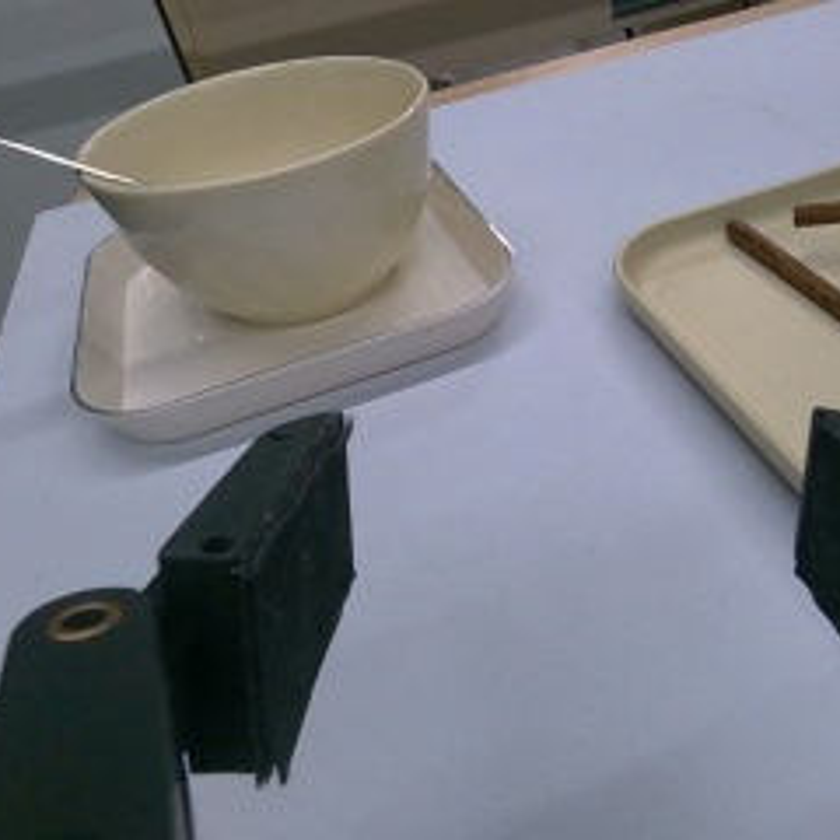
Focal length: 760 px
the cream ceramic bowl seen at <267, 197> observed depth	22 centimetres
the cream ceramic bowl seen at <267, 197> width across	10 centimetres
